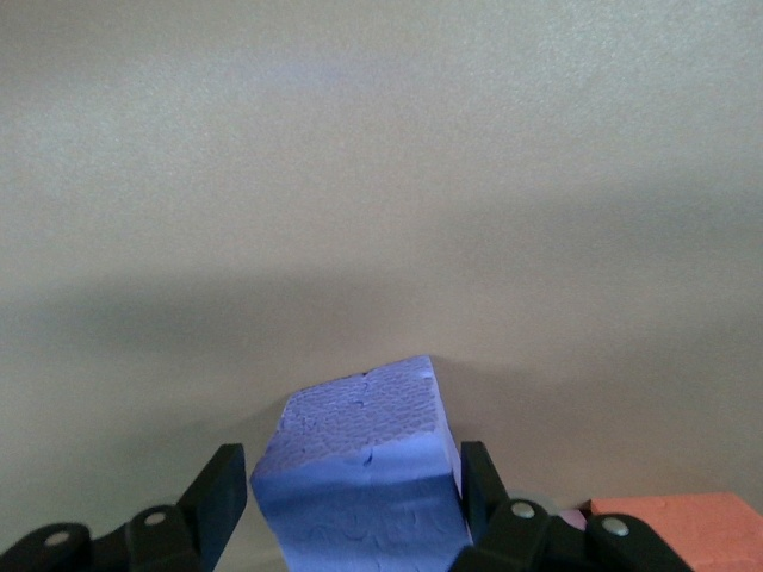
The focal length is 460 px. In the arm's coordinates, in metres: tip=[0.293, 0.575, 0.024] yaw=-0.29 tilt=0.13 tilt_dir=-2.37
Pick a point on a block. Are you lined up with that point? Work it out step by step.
Block: at (355, 476)
Where the gripper would land: (353, 455)
Error right in the picture ≈ 0.004 m
Error up in the picture ≈ 0.011 m (measured in the arm's xy plane; from this camera angle, the point appears below the landing spot)
Picture right, in the arm's axes = (cos(yaw), sin(yaw)) = (cos(-0.29), sin(-0.29)) = (0.958, -0.286)
Picture up, in the arm's axes = (-sin(yaw), cos(yaw)) = (0.286, 0.958)
Move = error right * picture right + error up * picture up = 0.004 * (0.958, -0.286) + 0.011 * (0.286, 0.958) = (0.007, 0.009) m
Target = tip + move = (0.293, 0.575) + (0.007, 0.009) = (0.300, 0.584) m
Length of the move = sqrt(0.007^2 + 0.009^2) = 0.011 m
Lined up (within 0.02 m)? 0.011 < 0.02, so yes
